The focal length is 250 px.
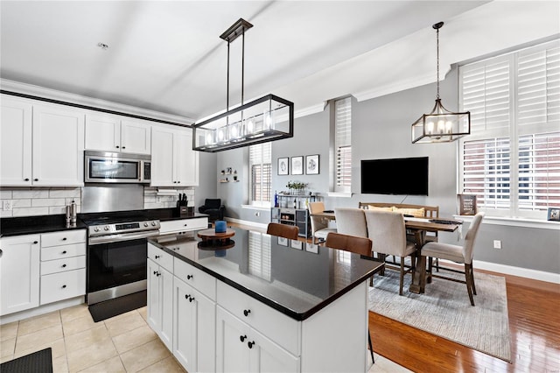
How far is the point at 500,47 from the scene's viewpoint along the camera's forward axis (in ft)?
11.2

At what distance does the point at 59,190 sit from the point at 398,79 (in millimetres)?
5488

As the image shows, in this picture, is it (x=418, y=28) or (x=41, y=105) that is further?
(x=41, y=105)

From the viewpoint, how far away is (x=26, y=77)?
291cm

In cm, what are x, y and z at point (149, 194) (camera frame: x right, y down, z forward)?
(-201, 13, 381)

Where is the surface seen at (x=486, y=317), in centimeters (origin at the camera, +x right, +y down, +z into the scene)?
(209, 132, 250)

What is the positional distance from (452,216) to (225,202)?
686 cm

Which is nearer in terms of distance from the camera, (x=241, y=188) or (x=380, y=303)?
(x=380, y=303)

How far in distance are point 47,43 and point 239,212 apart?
6.51 meters

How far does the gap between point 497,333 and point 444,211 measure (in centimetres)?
244

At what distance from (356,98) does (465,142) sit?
223 centimetres

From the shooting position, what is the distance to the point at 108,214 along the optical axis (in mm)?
3449

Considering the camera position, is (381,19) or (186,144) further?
(186,144)

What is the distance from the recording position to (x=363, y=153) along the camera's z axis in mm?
5344

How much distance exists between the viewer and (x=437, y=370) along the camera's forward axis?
183 cm

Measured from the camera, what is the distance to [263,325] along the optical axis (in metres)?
1.08

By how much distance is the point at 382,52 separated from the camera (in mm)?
3473

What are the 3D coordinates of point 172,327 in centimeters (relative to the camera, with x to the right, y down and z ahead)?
(-78, 103, 181)

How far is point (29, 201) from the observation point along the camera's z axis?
291cm

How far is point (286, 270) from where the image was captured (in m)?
1.41

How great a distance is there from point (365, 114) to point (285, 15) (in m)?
3.73

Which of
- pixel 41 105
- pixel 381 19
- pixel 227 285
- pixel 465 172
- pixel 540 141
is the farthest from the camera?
pixel 465 172

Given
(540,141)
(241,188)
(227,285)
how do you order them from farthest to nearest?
(241,188) → (540,141) → (227,285)
